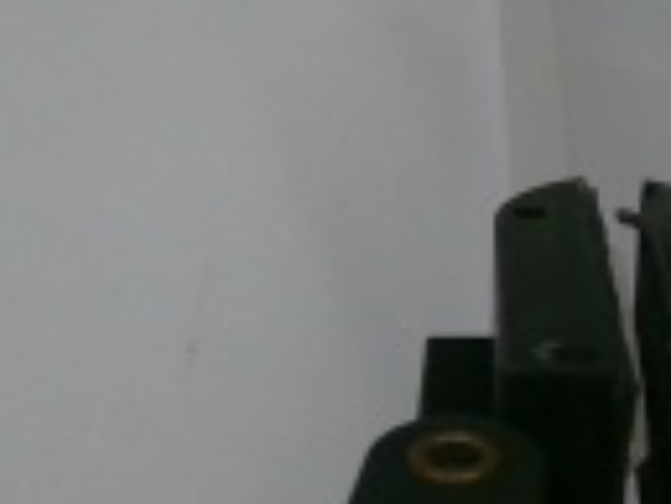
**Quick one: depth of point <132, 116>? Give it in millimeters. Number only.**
187

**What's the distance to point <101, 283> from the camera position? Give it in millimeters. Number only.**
175

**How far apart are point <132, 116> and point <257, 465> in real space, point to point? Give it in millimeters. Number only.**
61

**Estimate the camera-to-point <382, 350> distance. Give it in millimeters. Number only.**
168

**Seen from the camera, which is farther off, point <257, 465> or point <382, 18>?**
point <382, 18>

